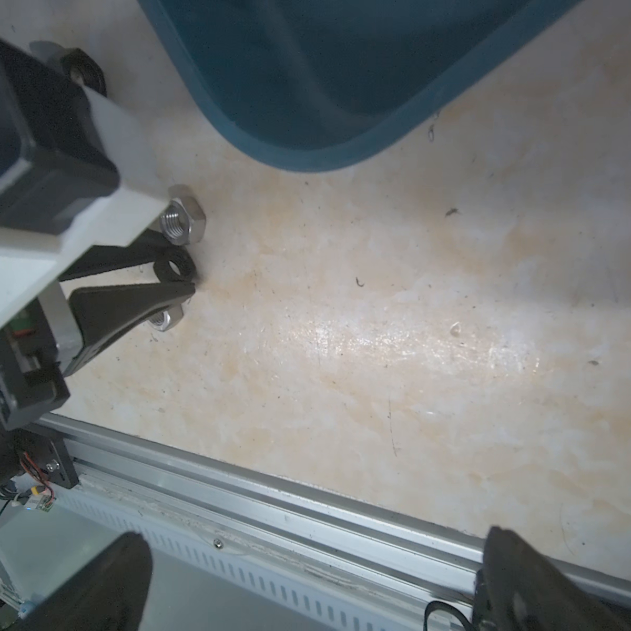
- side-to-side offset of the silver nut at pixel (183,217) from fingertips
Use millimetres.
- left: 78 mm
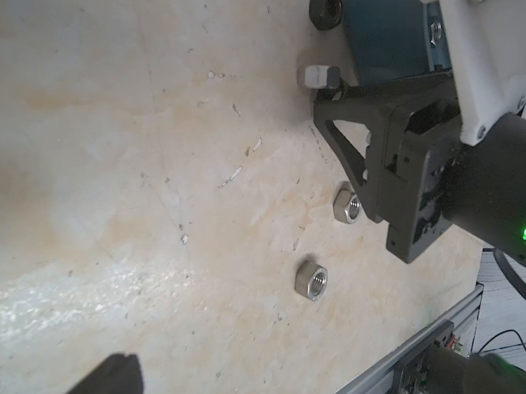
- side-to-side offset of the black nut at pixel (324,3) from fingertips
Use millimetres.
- right: 20 mm
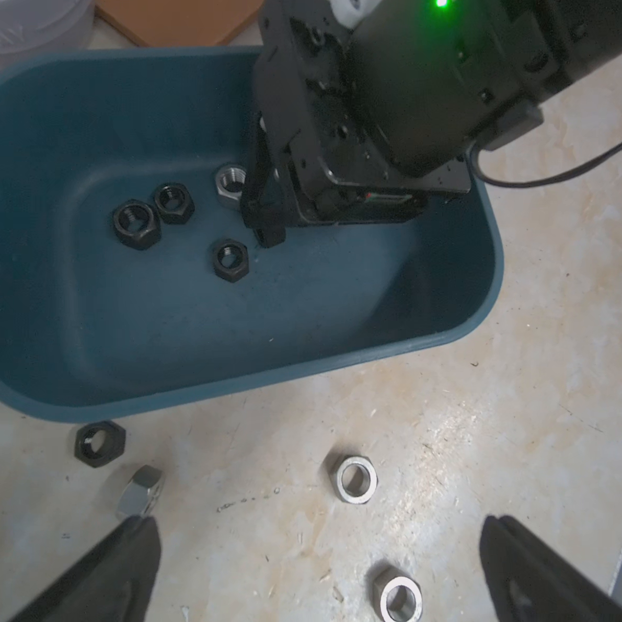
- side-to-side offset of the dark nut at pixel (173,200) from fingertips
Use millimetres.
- left: 85 mm
